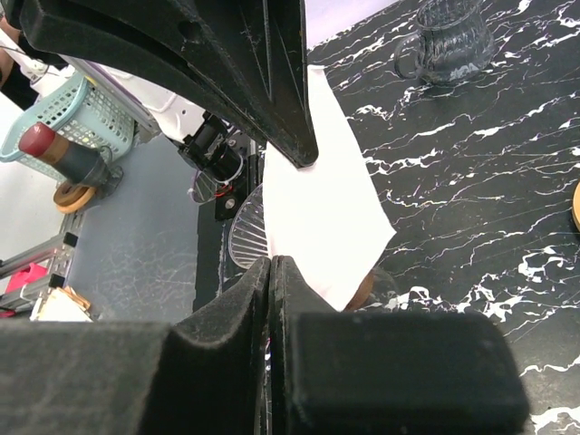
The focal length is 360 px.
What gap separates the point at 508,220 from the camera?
0.393m

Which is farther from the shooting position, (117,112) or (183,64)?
(117,112)

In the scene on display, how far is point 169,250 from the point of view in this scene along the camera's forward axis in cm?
65.3

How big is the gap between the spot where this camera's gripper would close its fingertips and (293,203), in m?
0.037

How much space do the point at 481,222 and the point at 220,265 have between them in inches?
14.78

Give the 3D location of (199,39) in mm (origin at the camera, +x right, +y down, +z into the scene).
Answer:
(-32, -64, 125)

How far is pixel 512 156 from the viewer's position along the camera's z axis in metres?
0.426

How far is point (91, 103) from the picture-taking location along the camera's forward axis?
0.814 metres

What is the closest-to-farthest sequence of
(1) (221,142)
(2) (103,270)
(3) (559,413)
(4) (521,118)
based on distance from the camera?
(3) (559,413) < (4) (521,118) < (1) (221,142) < (2) (103,270)

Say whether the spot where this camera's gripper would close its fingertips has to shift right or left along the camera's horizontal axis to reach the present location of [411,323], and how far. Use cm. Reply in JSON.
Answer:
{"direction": "right", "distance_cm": 2.0}

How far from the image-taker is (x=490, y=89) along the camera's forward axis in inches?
19.12

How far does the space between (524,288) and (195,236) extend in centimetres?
49.4

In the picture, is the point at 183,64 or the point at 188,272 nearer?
the point at 183,64

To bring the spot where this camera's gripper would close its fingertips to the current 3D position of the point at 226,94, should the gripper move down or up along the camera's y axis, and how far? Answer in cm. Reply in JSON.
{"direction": "up", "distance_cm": 6.8}

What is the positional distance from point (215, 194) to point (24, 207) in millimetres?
1110

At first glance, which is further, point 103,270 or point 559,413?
point 103,270

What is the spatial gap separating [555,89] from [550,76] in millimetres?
24

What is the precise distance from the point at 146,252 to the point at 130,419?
0.709 metres

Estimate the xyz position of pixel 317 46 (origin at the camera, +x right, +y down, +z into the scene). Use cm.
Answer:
(5.6, -36.0, 73.4)

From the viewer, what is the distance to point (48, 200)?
127.5 cm

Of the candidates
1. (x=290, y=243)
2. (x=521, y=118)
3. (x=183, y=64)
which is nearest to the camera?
(x=183, y=64)

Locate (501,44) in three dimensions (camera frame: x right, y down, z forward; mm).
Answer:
(307, -256, 513)

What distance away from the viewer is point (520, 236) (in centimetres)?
38.0

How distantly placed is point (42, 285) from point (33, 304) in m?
0.056

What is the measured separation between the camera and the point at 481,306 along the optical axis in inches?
14.40

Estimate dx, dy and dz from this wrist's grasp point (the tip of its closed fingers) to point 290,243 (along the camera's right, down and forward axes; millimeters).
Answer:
(8, -6, 21)

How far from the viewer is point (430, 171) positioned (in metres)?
0.469
